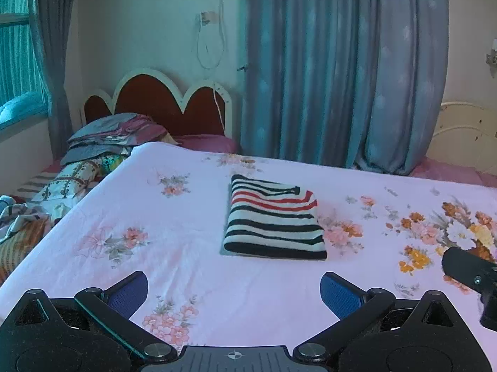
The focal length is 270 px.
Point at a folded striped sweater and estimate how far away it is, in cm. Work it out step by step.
Pixel: (272, 219)
Edges: (227, 213), (319, 224)
Size in the image = √((319 - 227)² + (224 - 213)²) = 93 px
True size ≈ 21.2 cm
Distance from the camera = focal length · true size / size in the image = 270 · 21.2 / 93 = 61.5 cm
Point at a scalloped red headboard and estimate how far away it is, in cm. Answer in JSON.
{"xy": [164, 103], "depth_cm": 186.1}
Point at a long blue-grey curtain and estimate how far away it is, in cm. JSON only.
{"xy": [340, 72], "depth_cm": 150.1}
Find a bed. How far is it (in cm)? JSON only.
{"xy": [199, 284], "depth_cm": 48.3}
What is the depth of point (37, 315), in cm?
7.2
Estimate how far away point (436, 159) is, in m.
1.64
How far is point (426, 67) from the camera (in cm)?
124.7
